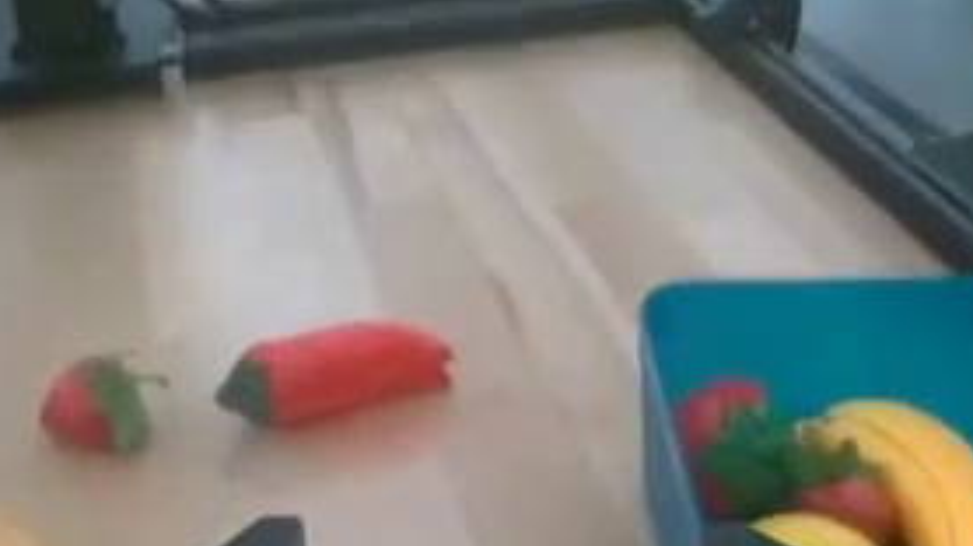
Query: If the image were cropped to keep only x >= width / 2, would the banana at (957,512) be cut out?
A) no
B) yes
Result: A)
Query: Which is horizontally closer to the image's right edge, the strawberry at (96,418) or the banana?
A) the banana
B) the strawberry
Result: A)
